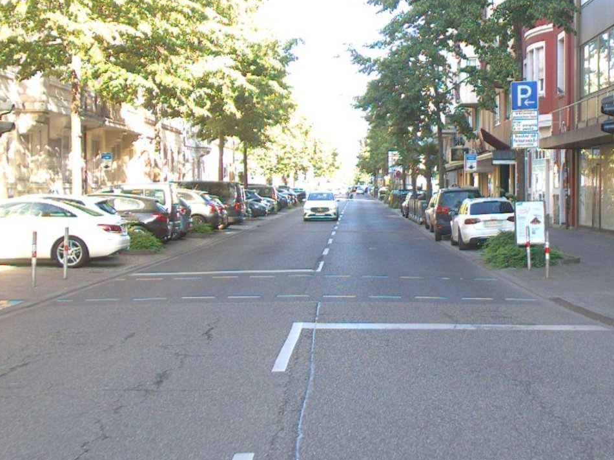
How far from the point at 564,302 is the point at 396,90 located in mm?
32145

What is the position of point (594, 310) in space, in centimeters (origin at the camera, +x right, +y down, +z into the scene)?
(390, 104, 1385)

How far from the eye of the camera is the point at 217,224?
39.7 metres

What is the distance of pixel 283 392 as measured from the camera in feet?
27.2

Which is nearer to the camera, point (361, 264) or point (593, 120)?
point (361, 264)

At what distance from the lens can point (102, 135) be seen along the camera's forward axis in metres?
50.5

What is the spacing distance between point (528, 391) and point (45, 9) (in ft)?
78.0

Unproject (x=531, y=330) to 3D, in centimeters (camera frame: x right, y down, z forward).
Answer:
(265, 114, 1214)

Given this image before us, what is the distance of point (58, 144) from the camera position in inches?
1705

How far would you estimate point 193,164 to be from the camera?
77.2 m

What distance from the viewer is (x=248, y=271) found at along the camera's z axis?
72.3ft

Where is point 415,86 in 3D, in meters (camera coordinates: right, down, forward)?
(4.82, -6.10, 46.19)

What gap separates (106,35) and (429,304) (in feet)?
41.3

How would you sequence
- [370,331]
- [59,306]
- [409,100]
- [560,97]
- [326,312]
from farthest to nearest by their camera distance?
[409,100] → [560,97] → [59,306] → [326,312] → [370,331]

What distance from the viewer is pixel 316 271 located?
70.5 ft

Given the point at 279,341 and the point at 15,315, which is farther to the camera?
the point at 15,315

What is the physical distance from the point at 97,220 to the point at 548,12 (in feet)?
34.5

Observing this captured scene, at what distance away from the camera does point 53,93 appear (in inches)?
1564

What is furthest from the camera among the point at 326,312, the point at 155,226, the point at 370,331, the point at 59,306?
the point at 155,226

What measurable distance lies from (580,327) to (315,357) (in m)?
4.04

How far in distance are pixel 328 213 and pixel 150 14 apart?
2818 centimetres

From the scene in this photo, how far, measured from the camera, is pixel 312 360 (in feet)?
32.7

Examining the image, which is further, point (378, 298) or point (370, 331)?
point (378, 298)
